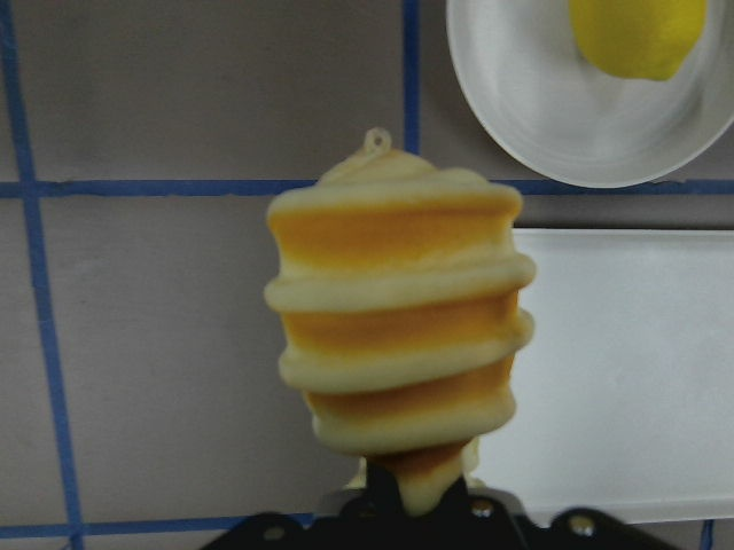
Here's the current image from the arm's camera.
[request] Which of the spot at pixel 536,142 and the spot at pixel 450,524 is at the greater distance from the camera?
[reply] The spot at pixel 536,142.
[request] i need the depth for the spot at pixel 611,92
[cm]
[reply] About 34.1cm.
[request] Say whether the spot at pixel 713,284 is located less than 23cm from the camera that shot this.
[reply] Nope.
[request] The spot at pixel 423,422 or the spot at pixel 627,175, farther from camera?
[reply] The spot at pixel 627,175.
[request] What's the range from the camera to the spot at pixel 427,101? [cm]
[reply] About 33.6cm.
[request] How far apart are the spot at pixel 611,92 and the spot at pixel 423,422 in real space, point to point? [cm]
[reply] About 30.8cm.
